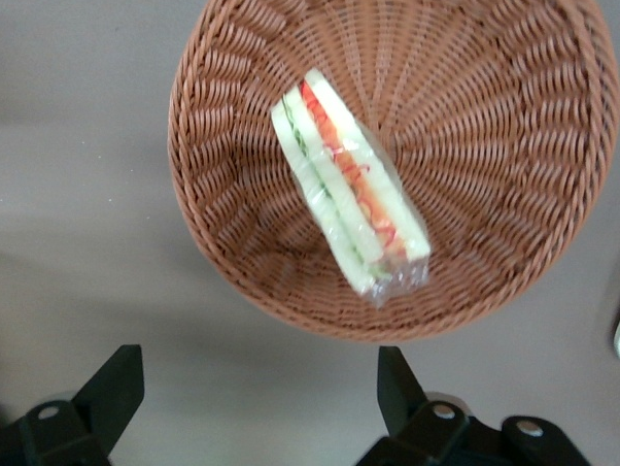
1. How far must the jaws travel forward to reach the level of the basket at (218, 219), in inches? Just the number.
6.1
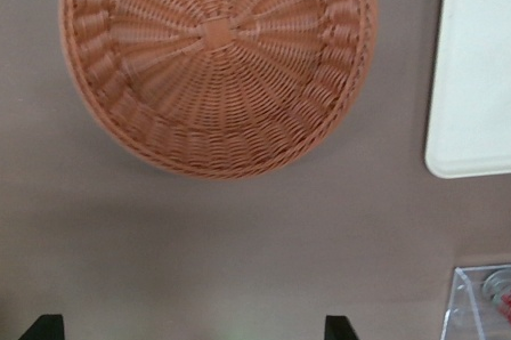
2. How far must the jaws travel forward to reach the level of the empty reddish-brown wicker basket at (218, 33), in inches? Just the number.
12.4
